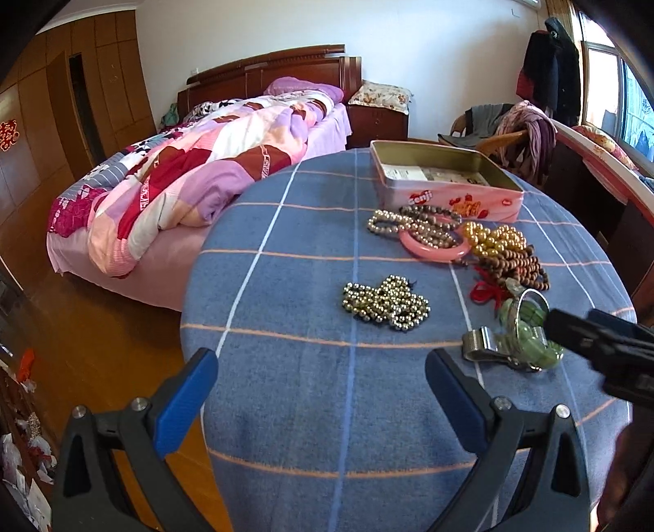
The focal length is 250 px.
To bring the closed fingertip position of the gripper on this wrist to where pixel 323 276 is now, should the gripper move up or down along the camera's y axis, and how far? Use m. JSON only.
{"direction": "up", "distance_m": 0.037}

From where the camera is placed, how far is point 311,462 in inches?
4.22

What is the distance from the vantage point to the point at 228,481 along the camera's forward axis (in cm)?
9.9

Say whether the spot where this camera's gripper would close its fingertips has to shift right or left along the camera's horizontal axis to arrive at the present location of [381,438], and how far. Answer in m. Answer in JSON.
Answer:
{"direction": "right", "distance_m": 0.035}

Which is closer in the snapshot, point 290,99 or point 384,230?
point 384,230

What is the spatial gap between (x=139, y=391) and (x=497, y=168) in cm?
121.9

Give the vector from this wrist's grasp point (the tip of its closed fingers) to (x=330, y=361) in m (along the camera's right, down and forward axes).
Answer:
(0.008, 0.018, 0.024)

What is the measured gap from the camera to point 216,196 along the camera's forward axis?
0.53 meters

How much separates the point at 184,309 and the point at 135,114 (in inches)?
141.03

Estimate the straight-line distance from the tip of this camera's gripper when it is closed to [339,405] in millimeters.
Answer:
40

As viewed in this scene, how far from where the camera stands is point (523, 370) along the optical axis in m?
0.13

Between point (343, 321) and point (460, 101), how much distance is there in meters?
2.62

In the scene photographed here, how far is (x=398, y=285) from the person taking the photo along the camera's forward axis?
0.20 m

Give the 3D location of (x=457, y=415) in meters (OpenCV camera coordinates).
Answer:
(0.050, 0.049, 0.071)

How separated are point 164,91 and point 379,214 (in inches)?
140.35

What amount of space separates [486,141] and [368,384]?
1.23 m

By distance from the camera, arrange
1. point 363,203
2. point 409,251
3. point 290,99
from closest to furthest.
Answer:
point 409,251 < point 363,203 < point 290,99

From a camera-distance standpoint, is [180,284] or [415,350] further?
[180,284]

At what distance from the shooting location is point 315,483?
0.10 meters

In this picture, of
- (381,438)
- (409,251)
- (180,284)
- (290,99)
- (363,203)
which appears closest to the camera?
(381,438)

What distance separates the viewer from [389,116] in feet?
5.58

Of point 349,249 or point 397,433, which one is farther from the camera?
point 349,249

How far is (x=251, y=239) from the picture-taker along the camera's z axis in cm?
24.9

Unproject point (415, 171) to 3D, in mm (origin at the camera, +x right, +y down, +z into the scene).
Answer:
(153, -171, 353)

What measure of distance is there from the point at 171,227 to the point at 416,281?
0.61 meters

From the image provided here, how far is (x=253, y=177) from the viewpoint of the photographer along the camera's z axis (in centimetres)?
58.9

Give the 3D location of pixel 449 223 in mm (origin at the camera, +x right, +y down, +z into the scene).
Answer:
(130, -55, 223)
